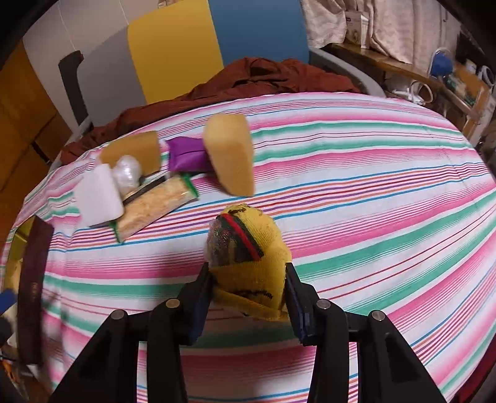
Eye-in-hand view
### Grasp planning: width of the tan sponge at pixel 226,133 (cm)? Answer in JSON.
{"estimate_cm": 4}

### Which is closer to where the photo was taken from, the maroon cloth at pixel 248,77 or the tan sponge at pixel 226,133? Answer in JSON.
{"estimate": "tan sponge"}

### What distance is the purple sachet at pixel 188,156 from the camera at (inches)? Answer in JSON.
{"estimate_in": 7}

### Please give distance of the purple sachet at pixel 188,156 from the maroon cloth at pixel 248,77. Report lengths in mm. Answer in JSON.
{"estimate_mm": 348}

